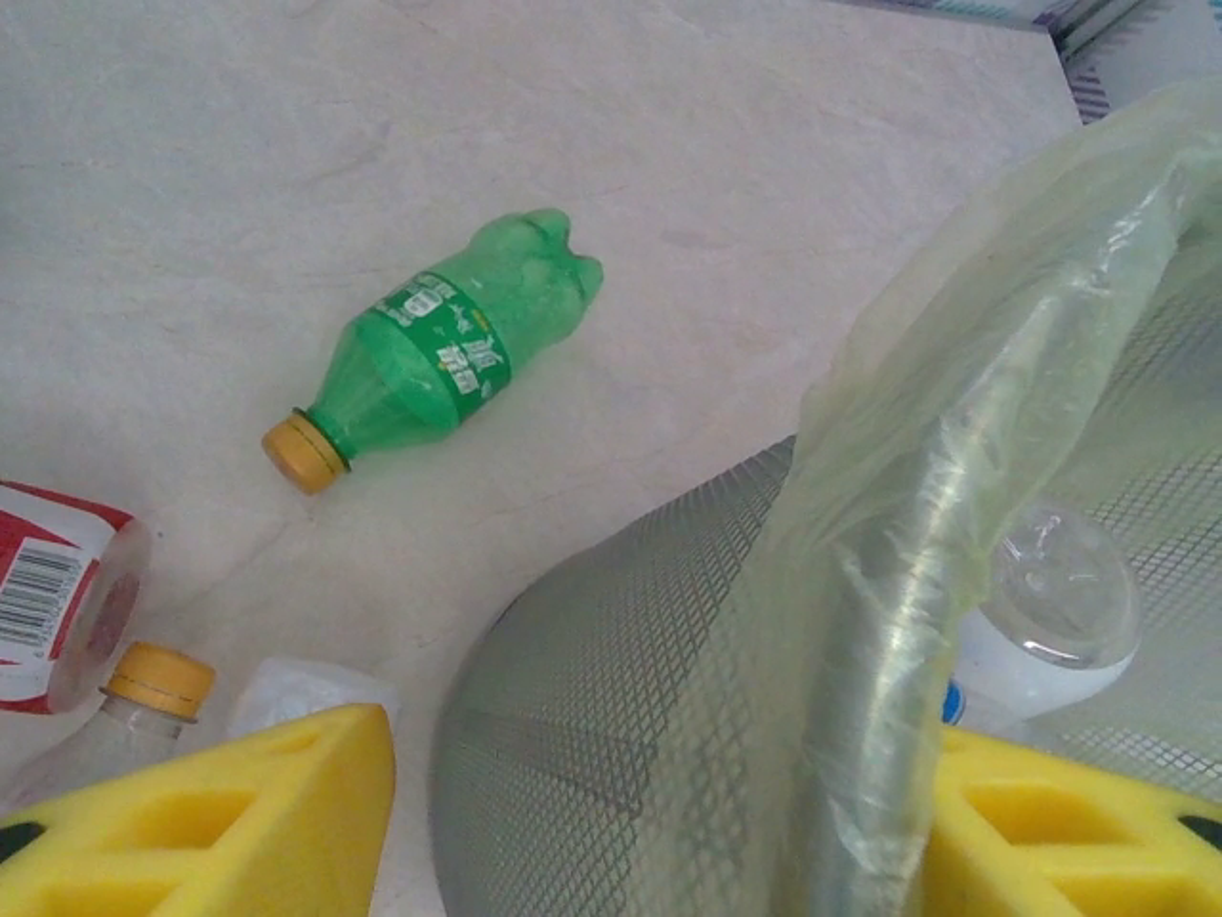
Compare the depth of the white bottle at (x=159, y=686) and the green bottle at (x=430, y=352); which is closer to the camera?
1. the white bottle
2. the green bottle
1.
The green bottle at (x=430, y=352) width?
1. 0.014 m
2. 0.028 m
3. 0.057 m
3.
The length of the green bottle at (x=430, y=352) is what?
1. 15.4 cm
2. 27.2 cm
1.
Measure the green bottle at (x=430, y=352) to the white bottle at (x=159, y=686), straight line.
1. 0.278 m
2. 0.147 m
2.
